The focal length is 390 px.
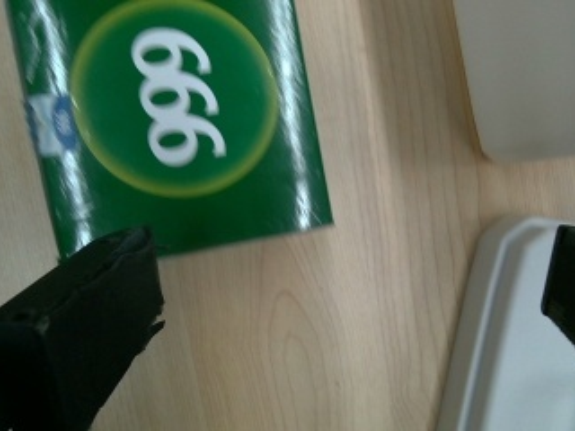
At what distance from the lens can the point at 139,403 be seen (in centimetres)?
18.2

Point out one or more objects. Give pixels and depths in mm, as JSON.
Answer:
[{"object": "green box", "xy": [171, 115], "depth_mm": 109}]

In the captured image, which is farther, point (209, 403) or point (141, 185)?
point (209, 403)

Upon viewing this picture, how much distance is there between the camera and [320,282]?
7.54 inches

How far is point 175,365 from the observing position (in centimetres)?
18.4

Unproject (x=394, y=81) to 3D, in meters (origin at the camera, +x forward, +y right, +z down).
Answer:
(0.195, 0.055, -0.068)

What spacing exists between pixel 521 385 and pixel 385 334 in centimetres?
7.3

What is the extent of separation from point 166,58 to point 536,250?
0.621ft

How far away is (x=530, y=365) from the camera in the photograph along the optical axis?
0.615ft

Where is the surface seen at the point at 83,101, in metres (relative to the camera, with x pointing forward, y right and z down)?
(0.107, -0.053, -0.030)

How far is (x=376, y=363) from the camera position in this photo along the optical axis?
196 mm

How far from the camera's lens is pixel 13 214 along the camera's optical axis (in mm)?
176

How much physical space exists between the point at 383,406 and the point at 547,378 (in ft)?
0.28

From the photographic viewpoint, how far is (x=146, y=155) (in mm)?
109

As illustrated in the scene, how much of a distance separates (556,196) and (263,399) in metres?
0.19

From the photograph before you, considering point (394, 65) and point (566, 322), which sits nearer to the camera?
point (566, 322)

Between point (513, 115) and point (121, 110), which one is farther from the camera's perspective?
point (513, 115)

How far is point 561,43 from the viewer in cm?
13.2
